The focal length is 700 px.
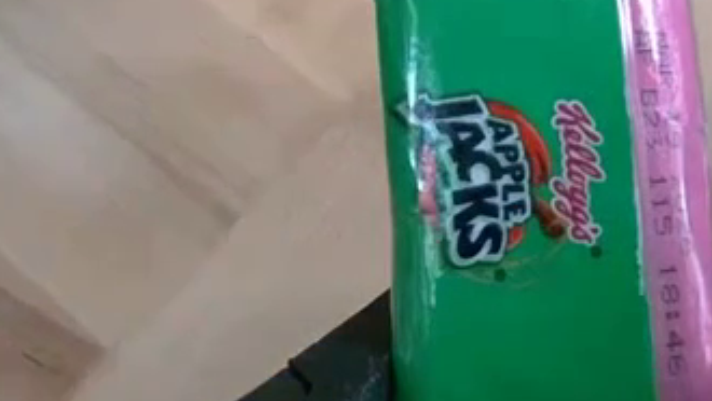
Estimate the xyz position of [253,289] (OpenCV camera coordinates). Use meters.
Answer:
(-0.034, 0.031, 0.252)

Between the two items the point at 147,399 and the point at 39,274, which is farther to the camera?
the point at 39,274

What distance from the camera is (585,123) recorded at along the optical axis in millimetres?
78

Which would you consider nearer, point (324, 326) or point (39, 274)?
point (324, 326)

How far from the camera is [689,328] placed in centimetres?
7.3

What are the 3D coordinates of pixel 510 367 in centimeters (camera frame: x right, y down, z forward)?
(1.7, 1.8, 7.5)

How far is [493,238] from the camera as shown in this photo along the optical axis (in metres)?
0.078

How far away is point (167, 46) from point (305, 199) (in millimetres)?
115

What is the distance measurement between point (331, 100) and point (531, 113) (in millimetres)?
233

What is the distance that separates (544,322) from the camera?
7.5 centimetres

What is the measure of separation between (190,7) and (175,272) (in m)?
0.120

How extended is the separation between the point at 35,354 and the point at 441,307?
26.1 centimetres

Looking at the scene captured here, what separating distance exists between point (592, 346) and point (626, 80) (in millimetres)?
31

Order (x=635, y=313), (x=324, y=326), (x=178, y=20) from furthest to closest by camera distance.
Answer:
(x=178, y=20) → (x=324, y=326) → (x=635, y=313)

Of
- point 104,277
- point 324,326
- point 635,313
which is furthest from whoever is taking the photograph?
point 104,277

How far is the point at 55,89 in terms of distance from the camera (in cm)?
32.7

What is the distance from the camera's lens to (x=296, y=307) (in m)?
0.248

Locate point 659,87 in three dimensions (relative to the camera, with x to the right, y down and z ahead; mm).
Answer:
(35, -13, 77)

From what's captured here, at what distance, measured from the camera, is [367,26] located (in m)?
0.314

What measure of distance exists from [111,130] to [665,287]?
283 mm

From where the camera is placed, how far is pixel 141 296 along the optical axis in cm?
29.7

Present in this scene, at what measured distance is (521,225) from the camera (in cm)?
7.7
